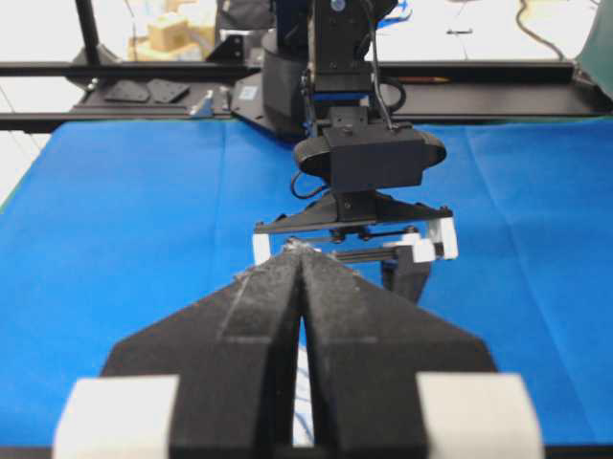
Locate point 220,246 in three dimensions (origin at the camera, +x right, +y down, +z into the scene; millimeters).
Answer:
(-77, 6, 585)

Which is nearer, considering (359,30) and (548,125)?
(359,30)

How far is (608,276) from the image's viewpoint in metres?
0.55

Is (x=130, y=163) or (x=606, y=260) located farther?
(x=130, y=163)

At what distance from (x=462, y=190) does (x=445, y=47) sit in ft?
1.63

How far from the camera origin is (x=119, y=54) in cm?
95.3

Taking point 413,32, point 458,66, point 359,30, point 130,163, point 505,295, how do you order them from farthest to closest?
point 413,32, point 458,66, point 130,163, point 505,295, point 359,30

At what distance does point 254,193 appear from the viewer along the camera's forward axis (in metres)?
0.65

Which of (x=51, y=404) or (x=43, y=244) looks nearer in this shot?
(x=51, y=404)

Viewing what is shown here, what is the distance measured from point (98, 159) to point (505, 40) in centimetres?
74.5

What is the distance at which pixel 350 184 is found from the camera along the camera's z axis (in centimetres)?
39.6

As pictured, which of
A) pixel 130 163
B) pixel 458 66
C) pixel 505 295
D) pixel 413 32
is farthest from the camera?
pixel 413 32

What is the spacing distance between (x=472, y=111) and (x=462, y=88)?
0.07 meters

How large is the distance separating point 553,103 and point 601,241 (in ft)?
1.02

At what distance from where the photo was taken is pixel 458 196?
64.6cm

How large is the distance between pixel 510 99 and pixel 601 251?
33.3cm

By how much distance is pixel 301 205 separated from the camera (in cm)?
63.9

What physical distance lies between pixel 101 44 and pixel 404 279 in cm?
67.3

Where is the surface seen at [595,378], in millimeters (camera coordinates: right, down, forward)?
(218, 104, 464)

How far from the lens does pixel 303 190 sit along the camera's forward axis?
65.9cm

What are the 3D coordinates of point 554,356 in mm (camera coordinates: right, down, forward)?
(194, 90, 480)

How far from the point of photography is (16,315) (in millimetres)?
511

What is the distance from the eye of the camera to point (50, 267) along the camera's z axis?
1.835ft
